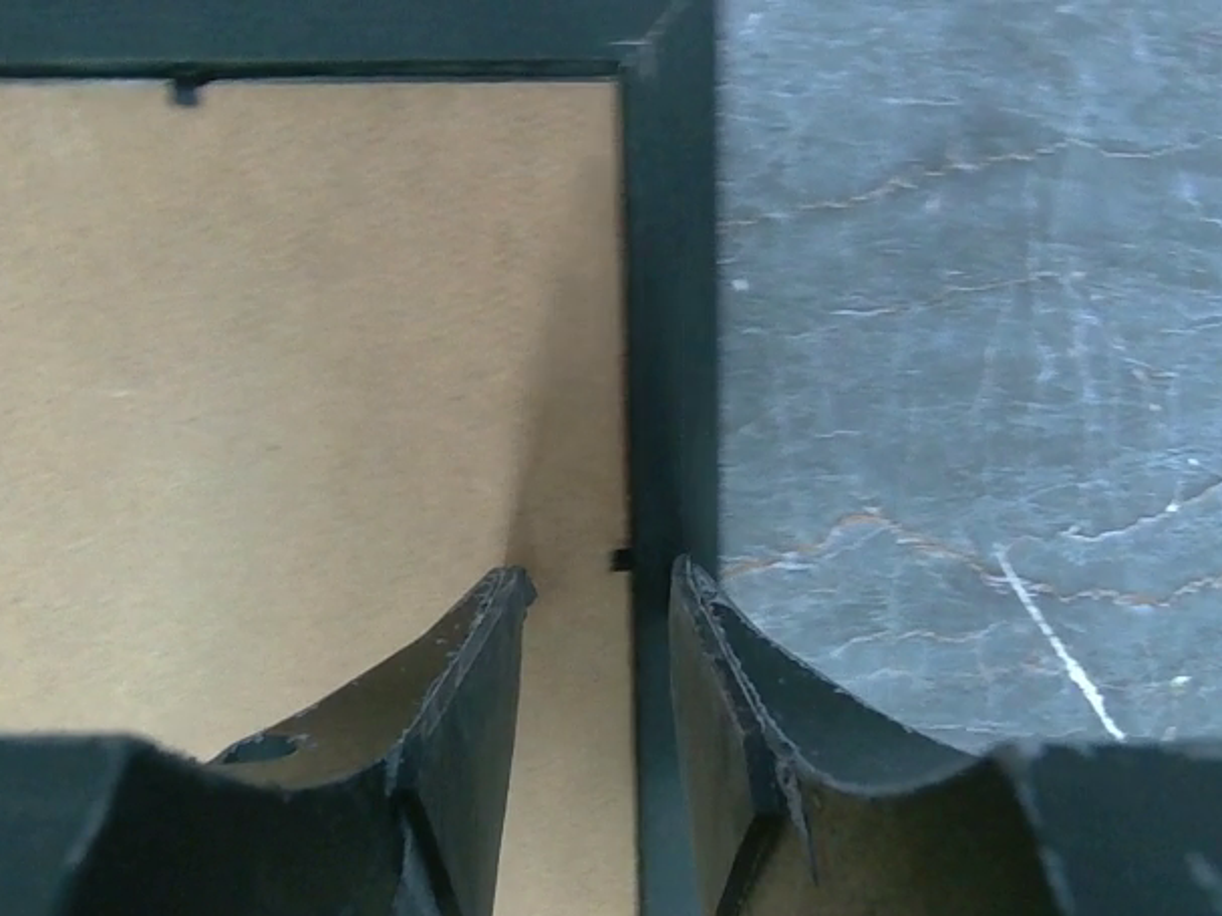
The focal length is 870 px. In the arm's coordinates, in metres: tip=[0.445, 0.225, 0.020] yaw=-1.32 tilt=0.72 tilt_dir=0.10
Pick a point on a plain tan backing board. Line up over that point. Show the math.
Plain tan backing board: at (186, 357)
Where the gripper would land: (580, 561)
Gap right in the picture ≈ -0.067 m
Gap up in the picture ≈ 0.039 m
Picture right, in the arm's axes = (cos(yaw), sin(yaw)) = (cos(-1.32), sin(-1.32)) = (0.248, -0.969)
Picture up, in the arm's axes = (-sin(yaw), cos(yaw)) = (0.969, 0.248)
Move = gap right × picture right + gap up × picture up = -0.067 × (0.248, -0.969) + 0.039 × (0.969, 0.248) = (0.021, 0.075) m
Goal = tip + move = (0.445, 0.225) + (0.021, 0.075) = (0.466, 0.300) m
Distance to move = √(0.021² + 0.075²) = 0.078 m
Lined up before moving (within 0.02 m)? 0.078 ≥ 0.02, so no
